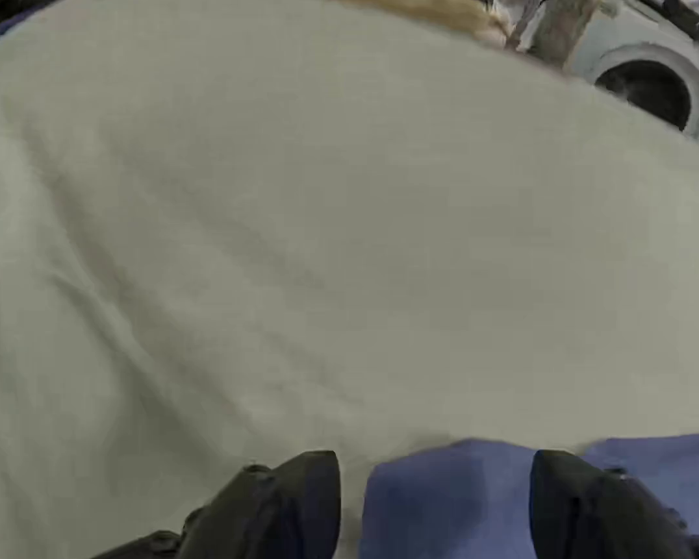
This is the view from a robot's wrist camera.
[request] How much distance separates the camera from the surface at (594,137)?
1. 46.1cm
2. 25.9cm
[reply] 2
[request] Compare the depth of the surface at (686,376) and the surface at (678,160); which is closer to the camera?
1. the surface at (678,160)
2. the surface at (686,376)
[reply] 2
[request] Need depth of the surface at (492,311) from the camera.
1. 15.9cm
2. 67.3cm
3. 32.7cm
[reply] 1
